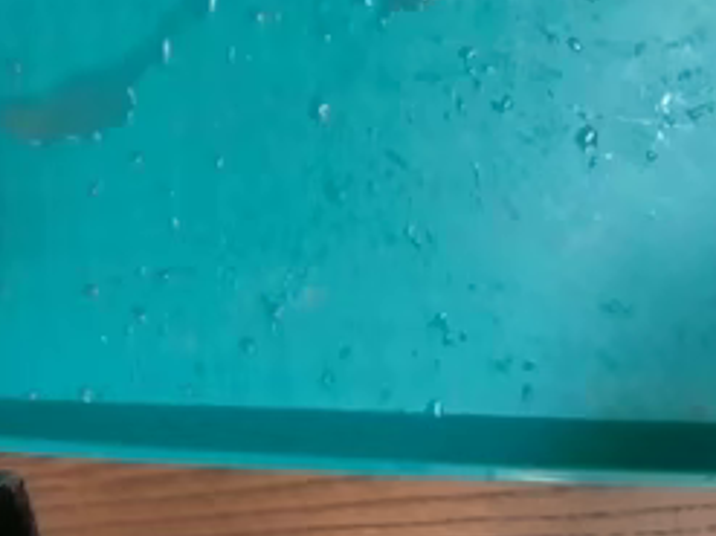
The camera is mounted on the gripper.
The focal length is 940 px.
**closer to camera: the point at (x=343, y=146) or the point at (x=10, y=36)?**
the point at (x=343, y=146)

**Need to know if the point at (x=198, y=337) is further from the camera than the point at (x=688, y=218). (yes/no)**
yes

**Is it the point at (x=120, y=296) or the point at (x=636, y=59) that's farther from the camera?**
the point at (x=120, y=296)

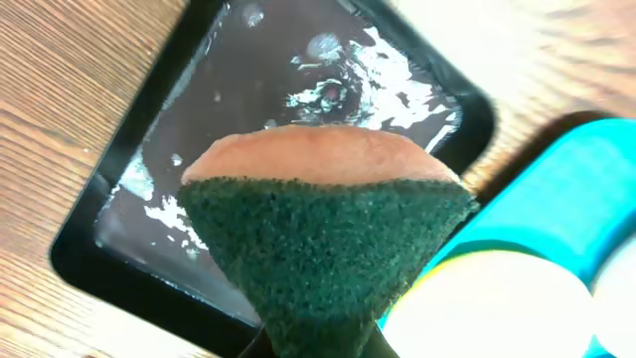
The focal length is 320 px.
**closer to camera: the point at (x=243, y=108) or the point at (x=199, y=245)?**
the point at (x=243, y=108)

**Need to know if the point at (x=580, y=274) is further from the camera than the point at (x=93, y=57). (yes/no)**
yes

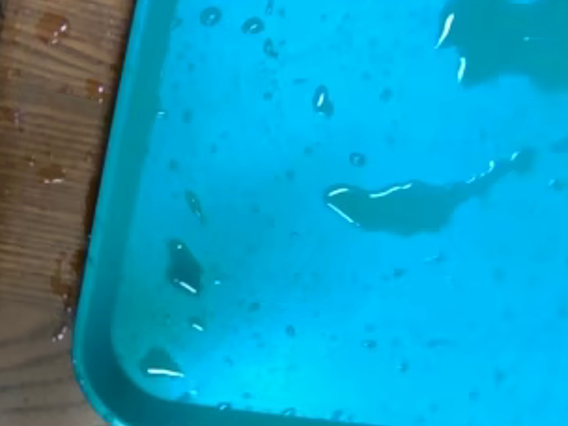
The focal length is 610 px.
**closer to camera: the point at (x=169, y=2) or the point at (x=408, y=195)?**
the point at (x=169, y=2)

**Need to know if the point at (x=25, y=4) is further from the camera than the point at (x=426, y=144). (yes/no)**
no

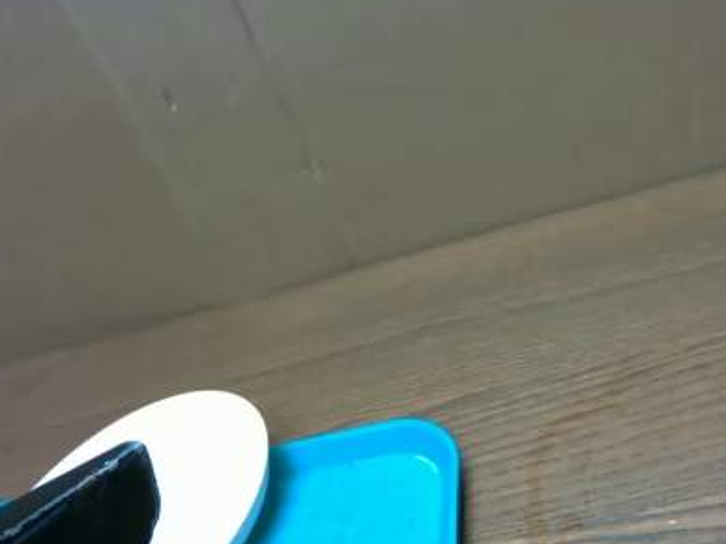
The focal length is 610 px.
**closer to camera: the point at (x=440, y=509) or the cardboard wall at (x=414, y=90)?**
the point at (x=440, y=509)

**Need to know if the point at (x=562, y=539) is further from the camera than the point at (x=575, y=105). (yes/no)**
no

